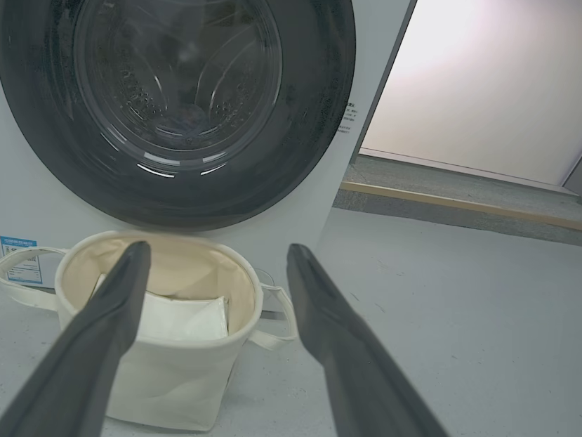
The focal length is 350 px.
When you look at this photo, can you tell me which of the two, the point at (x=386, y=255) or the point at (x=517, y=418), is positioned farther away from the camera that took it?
the point at (x=386, y=255)
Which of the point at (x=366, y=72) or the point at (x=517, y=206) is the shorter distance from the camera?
the point at (x=366, y=72)
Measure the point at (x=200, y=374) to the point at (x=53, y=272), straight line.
approx. 39.2 centimeters
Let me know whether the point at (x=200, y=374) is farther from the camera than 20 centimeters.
yes
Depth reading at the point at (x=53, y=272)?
approx. 60.5 centimeters
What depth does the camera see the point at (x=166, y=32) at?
approx. 46.8 centimeters
